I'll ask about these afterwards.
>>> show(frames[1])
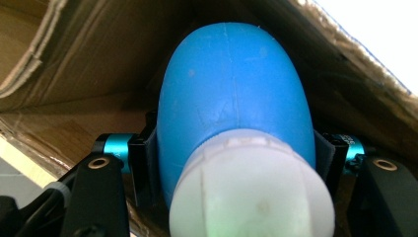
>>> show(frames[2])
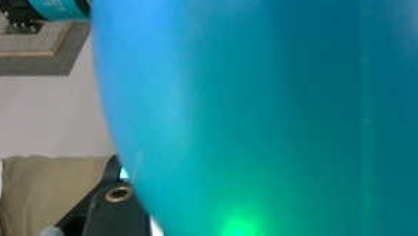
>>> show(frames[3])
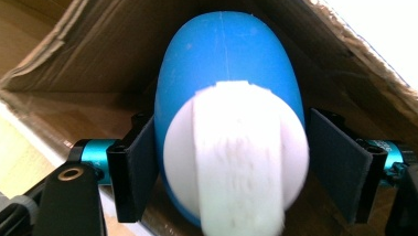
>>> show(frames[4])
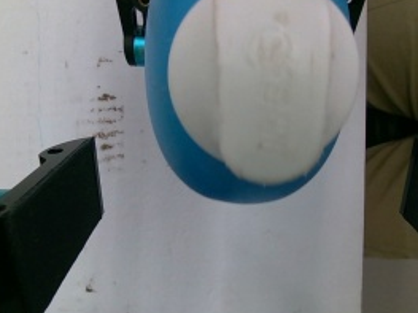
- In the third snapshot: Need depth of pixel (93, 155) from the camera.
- About 76 millimeters from the camera.
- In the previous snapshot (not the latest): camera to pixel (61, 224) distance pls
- Roughly 52 millimeters.
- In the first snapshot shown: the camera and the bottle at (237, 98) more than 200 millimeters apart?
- No.
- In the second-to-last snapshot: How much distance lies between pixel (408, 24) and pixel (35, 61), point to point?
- approx 296 millimeters
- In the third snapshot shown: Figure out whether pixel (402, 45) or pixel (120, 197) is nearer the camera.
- That's pixel (120, 197).
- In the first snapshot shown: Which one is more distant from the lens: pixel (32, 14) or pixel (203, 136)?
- Pixel (32, 14) is more distant.
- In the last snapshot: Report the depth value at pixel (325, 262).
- That's 320 millimeters.
